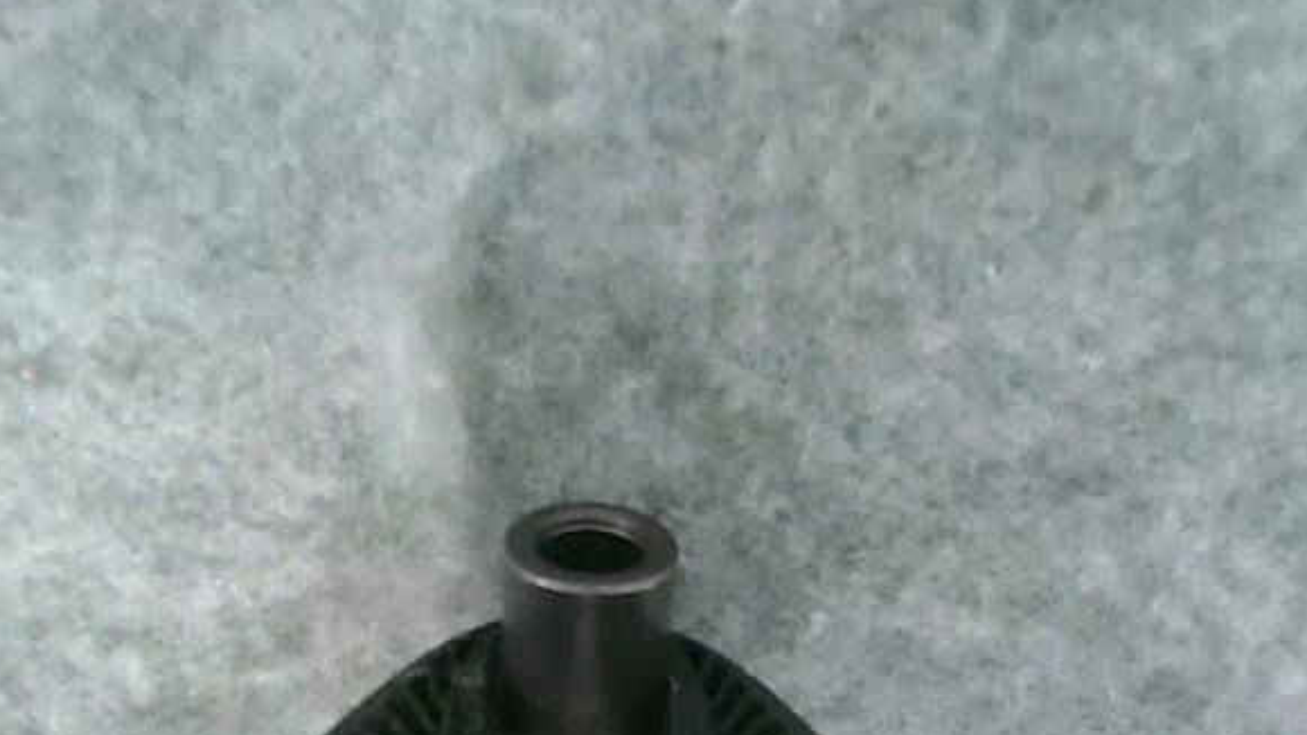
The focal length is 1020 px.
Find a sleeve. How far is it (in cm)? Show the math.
Pixel: (587, 600)
Edges: (504, 670), (667, 675)
Span in pixels = sqrt((667 - 504)^2 + (675 - 670)^2) = 163 px
Real span: about 1.8 cm
Distance = focal length * real span / span in pixels = 1020 * 1.8 / 163 = 11.3 cm
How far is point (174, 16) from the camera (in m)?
0.114
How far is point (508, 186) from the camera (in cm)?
11.7
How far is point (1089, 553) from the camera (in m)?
0.127
